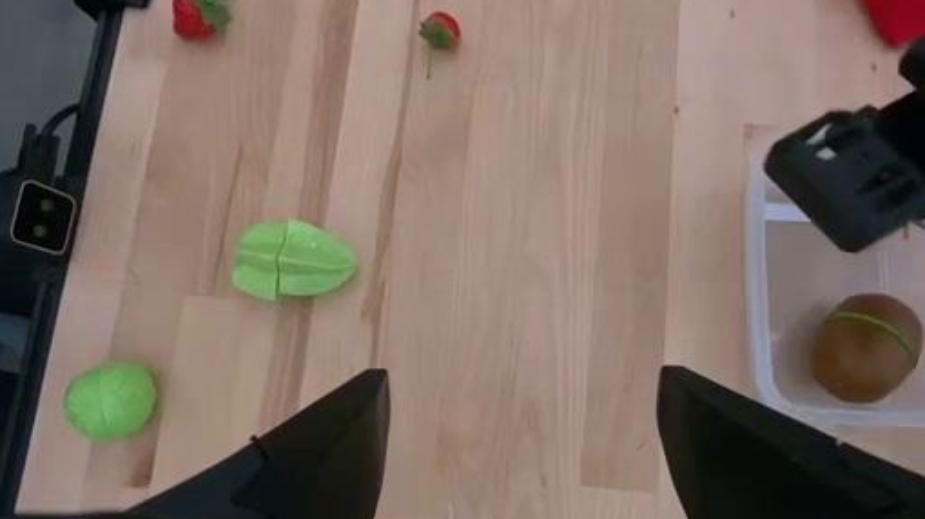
Which of the brown oval fruit at <867, 349> or the strawberry at <202, 4> has the larger y coordinate if y increases upward in the image?
=> The strawberry
If the image were flipped only top to bottom, which side of the brown oval fruit at <867, 349> would the strawberry at <202, 4> be on, left or right?
=> Left
Would you agree or disagree with calling it a mistake to say the strawberry at <202, 4> is right of the gripper from the camera's view?
=> Agree
If this photo were flipped upside down, would the brown oval fruit at <867, 349> appear below the strawberry at <202, 4>?
=> No
